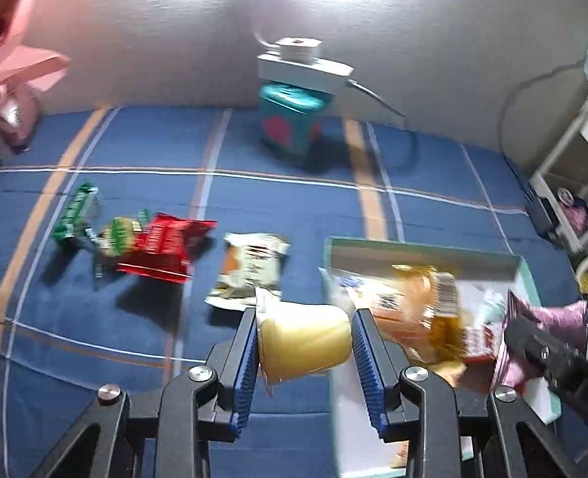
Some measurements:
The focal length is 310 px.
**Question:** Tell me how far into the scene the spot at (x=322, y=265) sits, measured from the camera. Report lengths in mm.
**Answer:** About 321mm

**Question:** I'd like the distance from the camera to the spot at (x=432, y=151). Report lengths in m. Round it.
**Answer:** About 0.48m

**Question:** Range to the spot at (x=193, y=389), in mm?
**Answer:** About 70mm

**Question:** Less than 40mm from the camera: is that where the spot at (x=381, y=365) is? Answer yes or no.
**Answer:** No

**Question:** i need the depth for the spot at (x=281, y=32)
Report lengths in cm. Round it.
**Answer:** About 36cm

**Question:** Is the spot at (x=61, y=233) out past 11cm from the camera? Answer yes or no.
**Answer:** Yes

